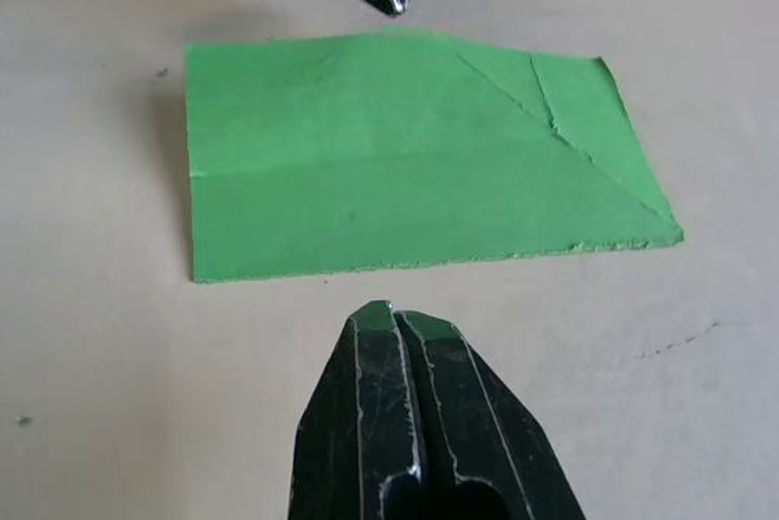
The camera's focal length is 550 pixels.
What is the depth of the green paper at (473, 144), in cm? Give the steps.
Real size ~ 14.8 cm
Edge pixels: (190, 165), (634, 133)
Size in pixels = sqrt((634 - 190)**2 + (165 - 133)**2) = 445 px
Depth = focal length * real size / size in pixels = 550 * 14.8 / 445 = 18.3 cm
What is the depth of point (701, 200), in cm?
17.6
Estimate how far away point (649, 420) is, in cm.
13.5
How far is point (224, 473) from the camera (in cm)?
11.7
